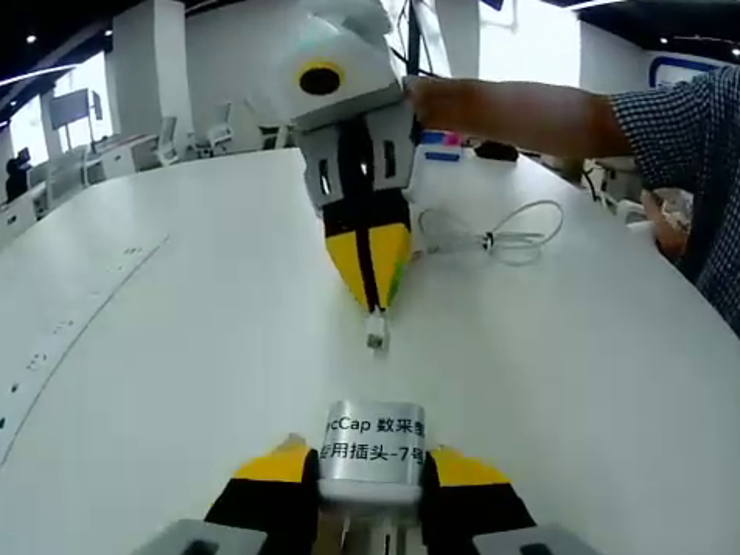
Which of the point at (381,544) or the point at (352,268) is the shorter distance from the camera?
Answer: the point at (381,544)
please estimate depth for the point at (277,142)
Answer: 197.7 centimeters
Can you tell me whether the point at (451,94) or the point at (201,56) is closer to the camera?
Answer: the point at (451,94)
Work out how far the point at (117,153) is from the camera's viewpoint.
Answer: 207.7 centimeters
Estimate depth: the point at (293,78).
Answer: 16.0 centimeters
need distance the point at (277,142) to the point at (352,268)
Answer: 207.5 centimeters
